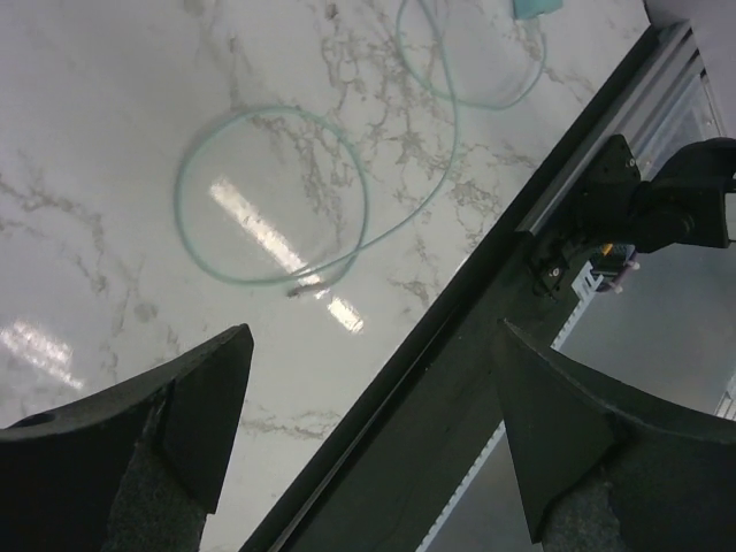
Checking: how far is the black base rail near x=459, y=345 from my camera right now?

41.5 cm

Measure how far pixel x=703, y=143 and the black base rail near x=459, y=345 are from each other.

27.1 cm

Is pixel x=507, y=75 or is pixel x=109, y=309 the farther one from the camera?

pixel x=507, y=75

